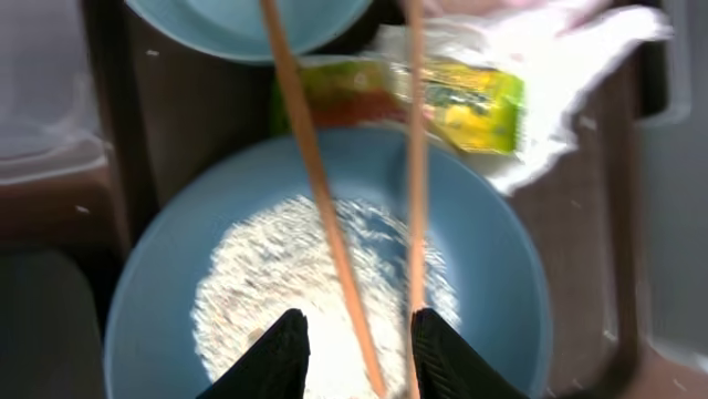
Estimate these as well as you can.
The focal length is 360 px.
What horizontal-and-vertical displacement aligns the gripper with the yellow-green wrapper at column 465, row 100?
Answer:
Needs 5.9 cm to the right and 3.6 cm up to point at the yellow-green wrapper at column 465, row 100.
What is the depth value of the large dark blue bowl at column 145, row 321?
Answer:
Looks like 16.0 cm.
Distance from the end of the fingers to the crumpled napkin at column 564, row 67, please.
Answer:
17.2 cm from the fingertips.
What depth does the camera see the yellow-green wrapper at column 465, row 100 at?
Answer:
I'd estimate 19.3 cm.
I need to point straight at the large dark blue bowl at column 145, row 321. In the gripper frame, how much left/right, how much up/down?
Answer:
The alignment correction needed for the large dark blue bowl at column 145, row 321 in the gripper's frame is 9.4 cm to the left and 4.7 cm down.
